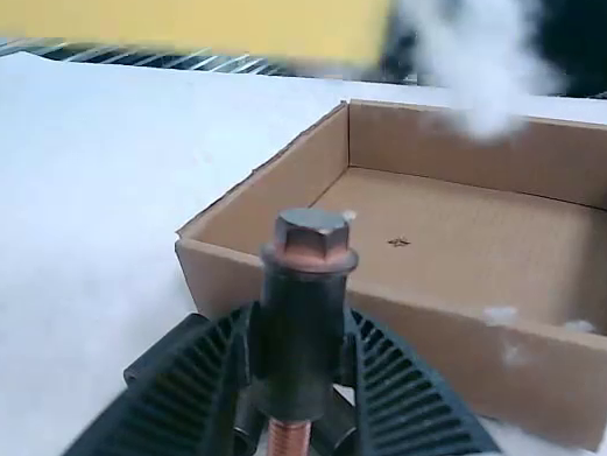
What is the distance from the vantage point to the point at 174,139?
419 millimetres

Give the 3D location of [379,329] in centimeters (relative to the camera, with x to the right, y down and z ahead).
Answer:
(1.6, 2.2, 11.2)

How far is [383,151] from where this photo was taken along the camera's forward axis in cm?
31.2

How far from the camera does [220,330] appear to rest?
0.11 metres

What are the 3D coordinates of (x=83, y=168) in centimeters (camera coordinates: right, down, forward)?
(-15.9, -4.3, 38.7)

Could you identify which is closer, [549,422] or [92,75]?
[549,422]

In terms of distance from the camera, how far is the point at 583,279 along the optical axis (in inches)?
8.82

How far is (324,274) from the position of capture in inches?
4.12

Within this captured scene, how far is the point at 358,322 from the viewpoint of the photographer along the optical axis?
0.395 ft

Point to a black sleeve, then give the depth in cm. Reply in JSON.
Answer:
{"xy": [300, 331], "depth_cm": 10.9}

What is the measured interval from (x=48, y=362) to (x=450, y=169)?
0.22 m

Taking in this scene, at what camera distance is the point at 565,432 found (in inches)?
6.29

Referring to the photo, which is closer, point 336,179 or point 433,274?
point 433,274

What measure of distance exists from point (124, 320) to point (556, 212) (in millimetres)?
219

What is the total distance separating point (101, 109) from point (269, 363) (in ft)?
1.46

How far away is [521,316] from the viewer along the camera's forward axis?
0.686ft

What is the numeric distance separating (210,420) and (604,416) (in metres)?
0.12

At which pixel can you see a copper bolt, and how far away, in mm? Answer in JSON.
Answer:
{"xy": [312, 236], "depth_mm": 104}

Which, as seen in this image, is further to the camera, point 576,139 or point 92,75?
point 92,75
